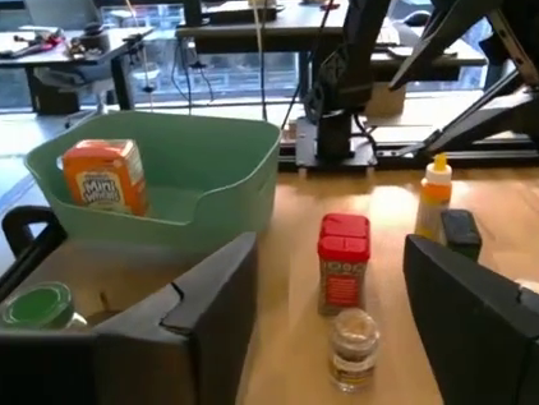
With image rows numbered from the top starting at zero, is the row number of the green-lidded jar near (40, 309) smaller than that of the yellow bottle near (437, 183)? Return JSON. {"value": "no"}
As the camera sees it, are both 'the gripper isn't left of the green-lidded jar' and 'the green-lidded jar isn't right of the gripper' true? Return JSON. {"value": "yes"}
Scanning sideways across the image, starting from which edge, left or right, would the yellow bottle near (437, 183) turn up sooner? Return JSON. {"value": "right"}
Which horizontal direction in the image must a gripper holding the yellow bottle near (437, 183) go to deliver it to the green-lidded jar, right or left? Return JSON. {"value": "left"}
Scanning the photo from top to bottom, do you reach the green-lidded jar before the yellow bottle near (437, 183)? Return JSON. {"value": "no"}
